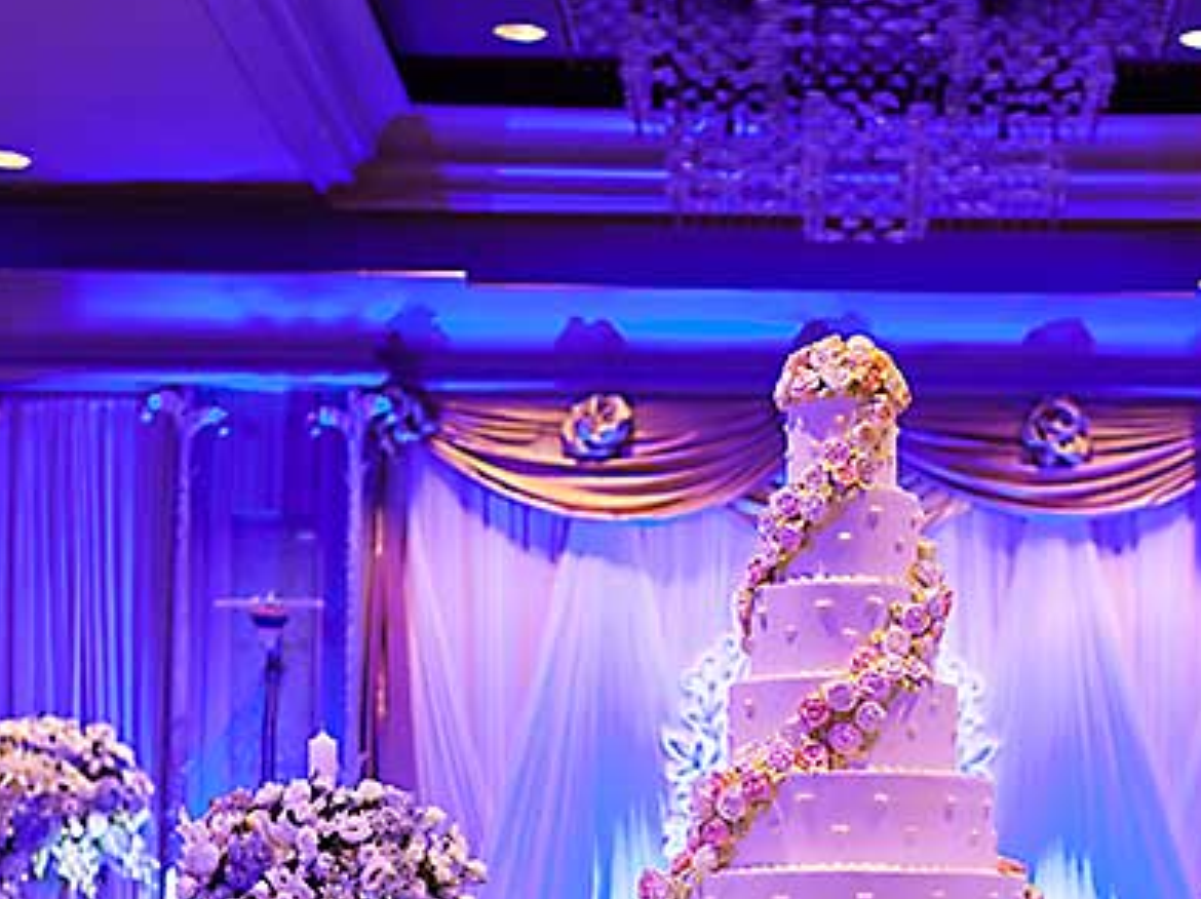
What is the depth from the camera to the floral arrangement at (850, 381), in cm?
810.2
